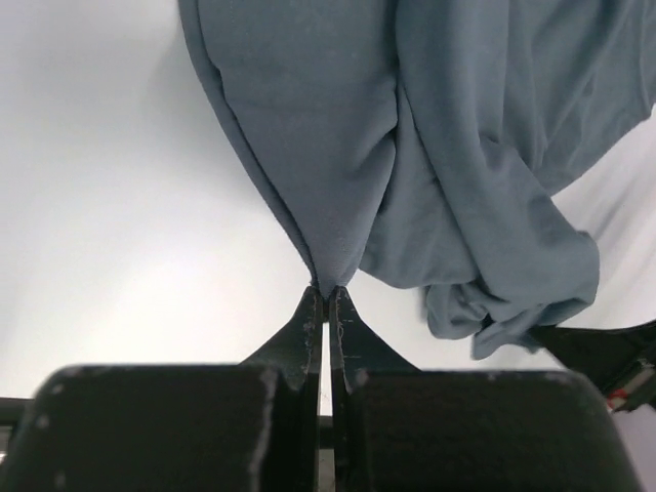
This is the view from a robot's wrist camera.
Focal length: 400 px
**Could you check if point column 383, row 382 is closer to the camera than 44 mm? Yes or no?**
yes

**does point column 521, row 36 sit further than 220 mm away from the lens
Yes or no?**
yes

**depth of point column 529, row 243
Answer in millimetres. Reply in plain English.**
Point column 529, row 243 has a depth from the camera of 288 mm.

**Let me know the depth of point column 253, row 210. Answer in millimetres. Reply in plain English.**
Looking through the camera, point column 253, row 210 is about 249 mm away.

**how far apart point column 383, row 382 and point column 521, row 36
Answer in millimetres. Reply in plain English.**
Point column 383, row 382 and point column 521, row 36 sit about 310 mm from each other.

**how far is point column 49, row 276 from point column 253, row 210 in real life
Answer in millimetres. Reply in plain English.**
Taking depth into account, point column 253, row 210 and point column 49, row 276 are 116 mm apart.

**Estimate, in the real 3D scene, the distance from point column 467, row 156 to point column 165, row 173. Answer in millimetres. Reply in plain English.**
In the real scene, point column 467, row 156 and point column 165, row 173 are separated by 180 mm, point to point.

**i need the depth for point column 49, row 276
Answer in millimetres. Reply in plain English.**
The distance between the lens and point column 49, row 276 is 214 mm.

